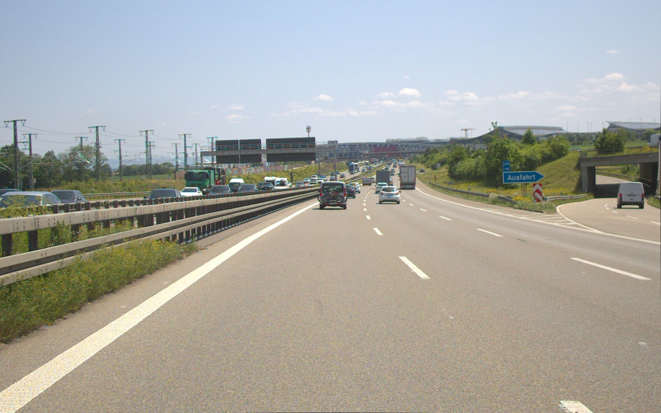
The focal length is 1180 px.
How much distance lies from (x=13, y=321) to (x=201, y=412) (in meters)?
4.08

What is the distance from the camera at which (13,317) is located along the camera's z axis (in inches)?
458

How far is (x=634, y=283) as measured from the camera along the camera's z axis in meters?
19.3

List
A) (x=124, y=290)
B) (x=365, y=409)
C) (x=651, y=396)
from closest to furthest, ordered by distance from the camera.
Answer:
(x=365, y=409), (x=651, y=396), (x=124, y=290)

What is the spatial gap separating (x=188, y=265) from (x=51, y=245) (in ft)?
17.6

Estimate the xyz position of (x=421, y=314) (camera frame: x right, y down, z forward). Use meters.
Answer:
(1.13, 1.35, 14.31)

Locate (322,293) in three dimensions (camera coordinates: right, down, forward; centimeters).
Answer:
(-9, 131, 1700)

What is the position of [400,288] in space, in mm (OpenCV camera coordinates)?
(1109, 1307, 18001)

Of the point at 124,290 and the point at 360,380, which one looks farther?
the point at 124,290

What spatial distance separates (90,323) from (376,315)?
11.1 ft

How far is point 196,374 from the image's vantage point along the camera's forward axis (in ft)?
31.5

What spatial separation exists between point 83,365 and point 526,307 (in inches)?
277

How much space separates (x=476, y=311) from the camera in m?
14.8

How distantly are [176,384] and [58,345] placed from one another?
2.53 m

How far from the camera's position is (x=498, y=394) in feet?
28.9

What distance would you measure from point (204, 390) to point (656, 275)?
14.0 metres

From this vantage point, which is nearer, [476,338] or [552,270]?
[476,338]

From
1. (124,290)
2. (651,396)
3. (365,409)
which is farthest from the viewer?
(124,290)

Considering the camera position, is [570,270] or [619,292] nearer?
[619,292]

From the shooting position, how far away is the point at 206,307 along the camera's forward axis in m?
14.9

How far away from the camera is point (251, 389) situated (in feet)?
29.6

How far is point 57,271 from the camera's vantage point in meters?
14.9

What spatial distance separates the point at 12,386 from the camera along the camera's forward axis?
8.92 m
